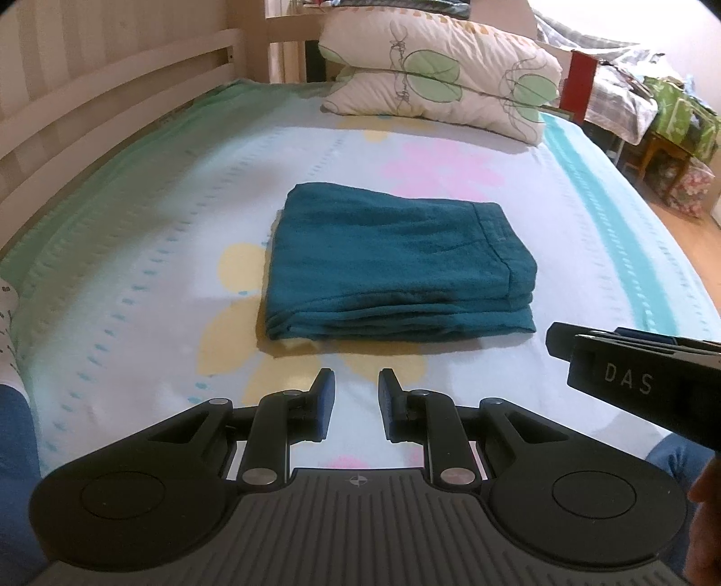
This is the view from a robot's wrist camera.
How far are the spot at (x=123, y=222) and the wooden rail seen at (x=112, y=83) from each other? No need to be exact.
~0.43 m
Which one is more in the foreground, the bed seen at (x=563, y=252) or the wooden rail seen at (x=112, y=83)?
the bed
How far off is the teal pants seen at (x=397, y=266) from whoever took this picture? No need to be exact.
~0.34 m
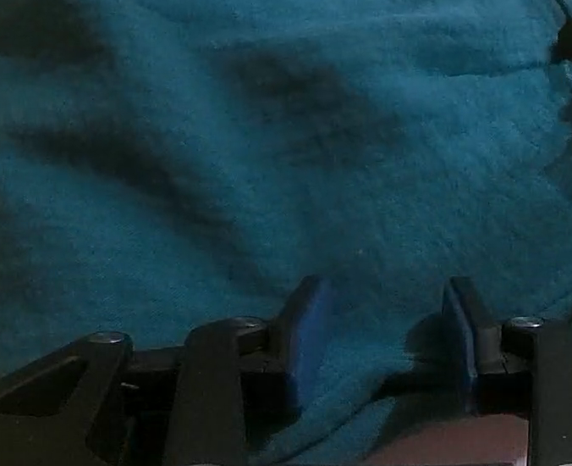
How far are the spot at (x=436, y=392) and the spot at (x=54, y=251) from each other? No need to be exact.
~0.10 m
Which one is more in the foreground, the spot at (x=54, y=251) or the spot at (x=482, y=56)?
the spot at (x=54, y=251)
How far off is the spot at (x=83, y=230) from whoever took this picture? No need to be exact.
~0.15 m
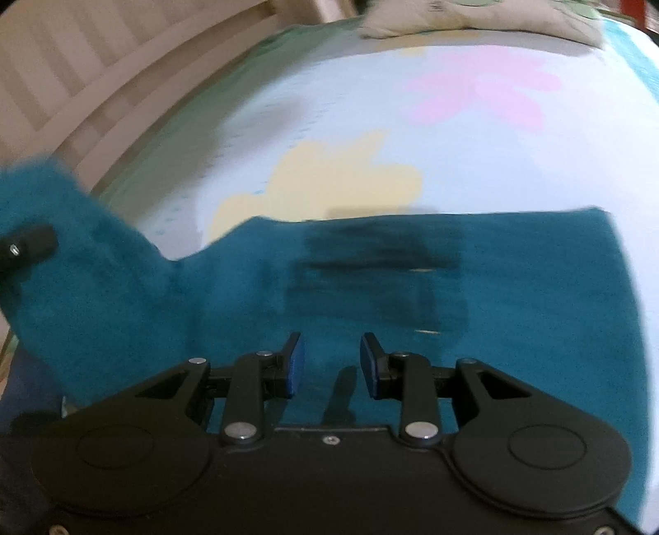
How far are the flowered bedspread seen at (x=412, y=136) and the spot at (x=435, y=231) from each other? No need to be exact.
~0.14 m
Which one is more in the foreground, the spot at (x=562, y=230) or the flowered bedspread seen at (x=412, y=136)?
the spot at (x=562, y=230)
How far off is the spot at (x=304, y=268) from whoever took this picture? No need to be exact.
~0.24 m
